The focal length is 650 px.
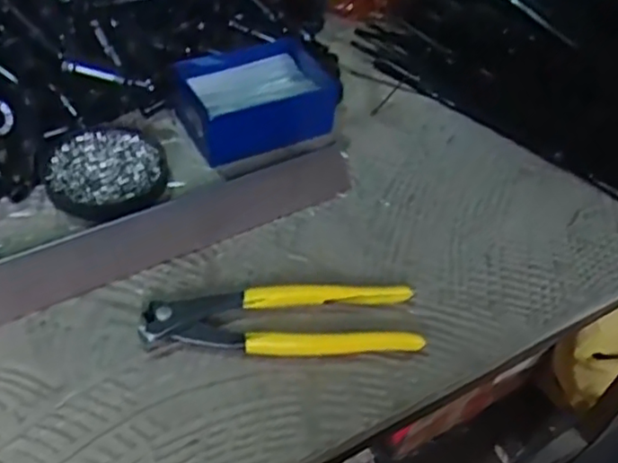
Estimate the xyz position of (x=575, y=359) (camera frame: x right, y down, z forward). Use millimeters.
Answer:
(461, 222, 1132)

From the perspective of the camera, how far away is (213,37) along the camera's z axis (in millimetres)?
582

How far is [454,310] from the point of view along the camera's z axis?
42.5cm

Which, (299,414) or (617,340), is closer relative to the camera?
(299,414)

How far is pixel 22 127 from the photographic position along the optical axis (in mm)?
462

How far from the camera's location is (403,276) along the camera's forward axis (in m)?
0.442

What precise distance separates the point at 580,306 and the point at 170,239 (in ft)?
0.903

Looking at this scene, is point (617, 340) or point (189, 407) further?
point (617, 340)

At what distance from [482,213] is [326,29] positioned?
291 mm

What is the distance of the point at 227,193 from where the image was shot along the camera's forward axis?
466 mm

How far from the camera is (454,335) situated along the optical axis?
0.407m

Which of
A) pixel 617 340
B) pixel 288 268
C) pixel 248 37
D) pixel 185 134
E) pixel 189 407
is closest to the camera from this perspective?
pixel 189 407

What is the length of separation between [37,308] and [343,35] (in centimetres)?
41.8

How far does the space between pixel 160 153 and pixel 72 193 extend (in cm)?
7.0

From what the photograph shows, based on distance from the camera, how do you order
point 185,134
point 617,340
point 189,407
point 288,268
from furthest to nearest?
1. point 617,340
2. point 185,134
3. point 288,268
4. point 189,407

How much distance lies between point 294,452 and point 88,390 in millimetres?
118

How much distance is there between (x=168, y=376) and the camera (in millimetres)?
371

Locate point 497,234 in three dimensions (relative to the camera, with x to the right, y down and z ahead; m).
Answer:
(0.136, 0.002, 0.474)

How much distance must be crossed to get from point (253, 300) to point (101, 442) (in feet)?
0.386

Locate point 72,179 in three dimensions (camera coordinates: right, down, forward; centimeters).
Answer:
(-16.9, -3.7, 46.6)

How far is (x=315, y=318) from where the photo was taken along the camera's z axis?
0.408m

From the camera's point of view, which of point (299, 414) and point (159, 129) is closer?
point (299, 414)

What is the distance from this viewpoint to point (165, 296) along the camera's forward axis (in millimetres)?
411
